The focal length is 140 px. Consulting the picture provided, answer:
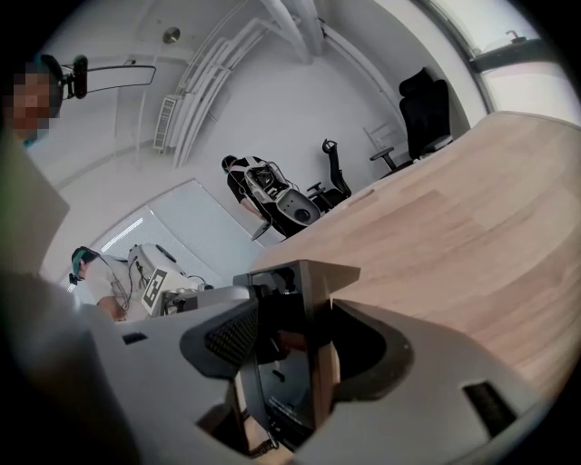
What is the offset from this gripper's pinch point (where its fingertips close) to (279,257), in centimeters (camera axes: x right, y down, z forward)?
(-4.9, 5.2, 45.6)

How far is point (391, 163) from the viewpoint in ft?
3.06

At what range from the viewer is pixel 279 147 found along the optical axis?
1805mm

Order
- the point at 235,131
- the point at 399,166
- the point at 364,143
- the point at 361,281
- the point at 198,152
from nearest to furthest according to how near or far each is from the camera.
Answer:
the point at 361,281
the point at 399,166
the point at 364,143
the point at 235,131
the point at 198,152

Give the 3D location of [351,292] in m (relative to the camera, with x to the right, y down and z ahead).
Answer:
(0.098, 0.101, 0.206)

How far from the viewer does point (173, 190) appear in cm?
186.2

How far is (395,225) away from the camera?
0.23 m

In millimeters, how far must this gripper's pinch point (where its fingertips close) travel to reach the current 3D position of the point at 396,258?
192

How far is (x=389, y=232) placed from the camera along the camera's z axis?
23.5 centimetres

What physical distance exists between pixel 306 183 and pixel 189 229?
1958 mm

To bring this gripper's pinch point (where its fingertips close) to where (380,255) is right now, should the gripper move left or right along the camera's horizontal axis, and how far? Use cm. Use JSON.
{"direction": "right", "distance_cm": 16.2}

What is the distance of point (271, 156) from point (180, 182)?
1.72 meters

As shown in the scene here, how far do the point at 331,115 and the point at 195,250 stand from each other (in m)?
2.66

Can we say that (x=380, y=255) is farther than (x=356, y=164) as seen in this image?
No

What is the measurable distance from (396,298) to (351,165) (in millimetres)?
1942

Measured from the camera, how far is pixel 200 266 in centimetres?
176.6

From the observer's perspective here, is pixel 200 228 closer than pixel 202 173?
Yes

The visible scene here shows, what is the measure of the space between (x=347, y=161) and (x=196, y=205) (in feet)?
8.18

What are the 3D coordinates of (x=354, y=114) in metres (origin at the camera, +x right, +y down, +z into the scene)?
(0.766, -1.452, 1.307)

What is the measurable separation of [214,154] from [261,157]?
961 millimetres

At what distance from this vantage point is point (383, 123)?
1.23 meters

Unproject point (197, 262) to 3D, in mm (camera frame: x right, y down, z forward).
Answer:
(-1401, 440, 1766)

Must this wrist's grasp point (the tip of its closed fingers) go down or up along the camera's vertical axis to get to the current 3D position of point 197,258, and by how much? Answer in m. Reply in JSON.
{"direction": "down", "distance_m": 0.338}

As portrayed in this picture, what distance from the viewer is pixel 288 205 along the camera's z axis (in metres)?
1.35

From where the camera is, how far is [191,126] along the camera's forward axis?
1519mm

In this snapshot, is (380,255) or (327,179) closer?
(380,255)

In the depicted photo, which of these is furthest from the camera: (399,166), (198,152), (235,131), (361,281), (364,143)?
(198,152)
